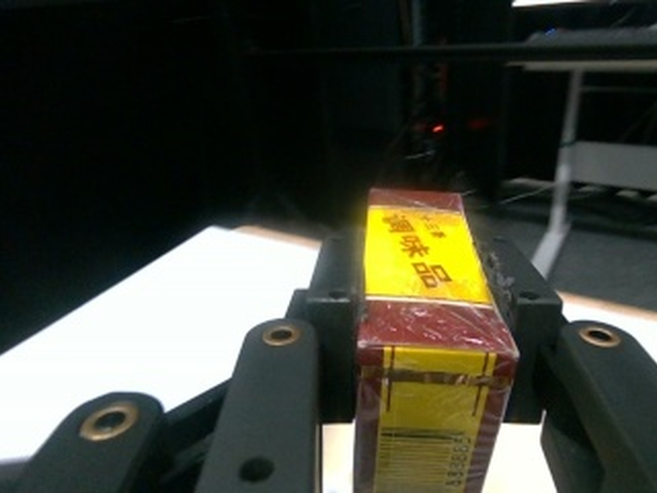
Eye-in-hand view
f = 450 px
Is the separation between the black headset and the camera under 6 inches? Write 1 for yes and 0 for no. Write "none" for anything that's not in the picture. none
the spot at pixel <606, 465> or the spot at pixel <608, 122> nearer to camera the spot at pixel <606, 465>
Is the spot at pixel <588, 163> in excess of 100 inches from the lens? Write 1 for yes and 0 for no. 0
